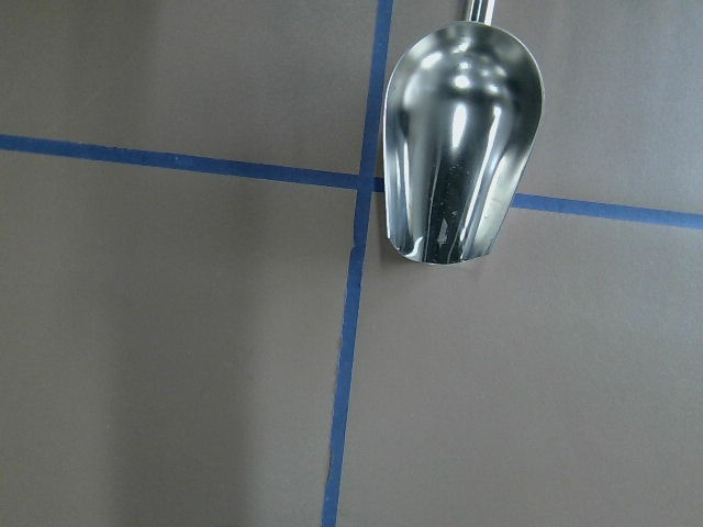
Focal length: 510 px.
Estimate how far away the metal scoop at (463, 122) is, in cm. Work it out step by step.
Actual span ≈ 14.5 cm
Endpoints: (463, 21), (463, 260)
Span in the image = 260 - 21 = 239 px
Distance = focal length * actual span / span in the image = 510 * 14.5 / 239 = 30.9 cm
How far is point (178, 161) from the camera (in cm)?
33.7
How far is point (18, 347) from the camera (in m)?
0.33
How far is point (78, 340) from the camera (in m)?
0.33
